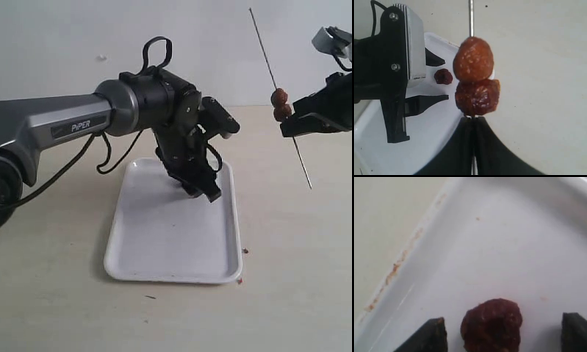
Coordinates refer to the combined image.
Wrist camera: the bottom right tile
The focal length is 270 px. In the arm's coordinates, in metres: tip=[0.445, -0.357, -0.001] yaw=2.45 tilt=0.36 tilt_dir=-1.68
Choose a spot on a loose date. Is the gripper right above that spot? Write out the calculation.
Loose date: pixel (491, 333)
Where the gripper would land: (503, 336)
Gap right in the picture ≈ -0.003 m
Gap up in the picture ≈ 0.002 m
Picture right, in the arm's axes = (cos(yaw), sin(yaw)) = (cos(2.45), sin(2.45)) = (-0.770, 0.638)
Picture up, in the arm's axes = (-sin(yaw), cos(yaw)) = (-0.638, -0.770)
Move = gap right * picture right + gap up * picture up = -0.003 * (-0.770, 0.638) + 0.002 * (-0.638, -0.770) = (0.001, -0.003) m
Goal = tip + move = (0.445, -0.357) + (0.001, -0.003) = (0.446, -0.360) m
Distance to move = sqrt(0.001^2 + (-0.003)^2) = 0.003 m
Lined up (within 0.02 m)? 0.003 < 0.02, so yes
